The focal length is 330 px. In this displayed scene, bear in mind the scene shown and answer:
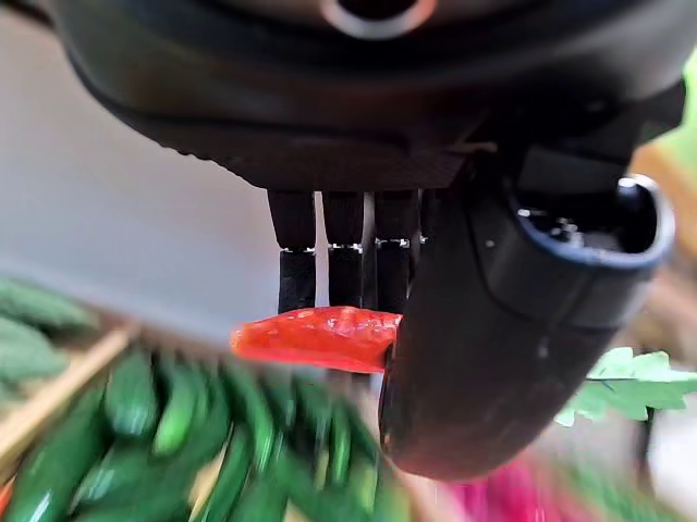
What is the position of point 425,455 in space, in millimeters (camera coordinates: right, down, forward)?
(15, 45, 84)

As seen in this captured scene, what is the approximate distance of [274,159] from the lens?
0.070m

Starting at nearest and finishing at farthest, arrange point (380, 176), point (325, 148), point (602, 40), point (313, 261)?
point (602, 40) → point (325, 148) → point (380, 176) → point (313, 261)

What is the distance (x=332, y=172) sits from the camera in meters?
0.081

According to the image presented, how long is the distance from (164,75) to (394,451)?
0.098m

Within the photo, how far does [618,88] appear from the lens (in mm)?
45

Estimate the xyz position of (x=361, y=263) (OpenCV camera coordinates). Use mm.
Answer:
(-2, -6, 156)

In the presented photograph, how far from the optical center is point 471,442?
0.241 ft

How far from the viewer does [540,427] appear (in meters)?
0.068

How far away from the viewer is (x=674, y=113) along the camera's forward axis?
0.156 feet

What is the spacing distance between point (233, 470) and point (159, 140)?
0.378m

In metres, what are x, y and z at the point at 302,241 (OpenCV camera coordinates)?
(-0.029, -0.016, 0.149)

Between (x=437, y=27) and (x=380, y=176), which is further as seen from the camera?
(x=380, y=176)

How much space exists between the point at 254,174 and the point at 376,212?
65mm

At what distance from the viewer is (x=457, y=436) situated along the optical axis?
2.89 inches

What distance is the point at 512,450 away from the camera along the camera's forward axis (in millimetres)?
74

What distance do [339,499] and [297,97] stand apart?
418 mm

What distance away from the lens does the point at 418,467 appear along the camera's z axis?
0.297ft

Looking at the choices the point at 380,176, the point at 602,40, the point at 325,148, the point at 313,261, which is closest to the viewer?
the point at 602,40

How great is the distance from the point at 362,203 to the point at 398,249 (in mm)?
32

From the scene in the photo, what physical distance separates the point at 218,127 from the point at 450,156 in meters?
0.041

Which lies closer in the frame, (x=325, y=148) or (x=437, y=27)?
(x=437, y=27)
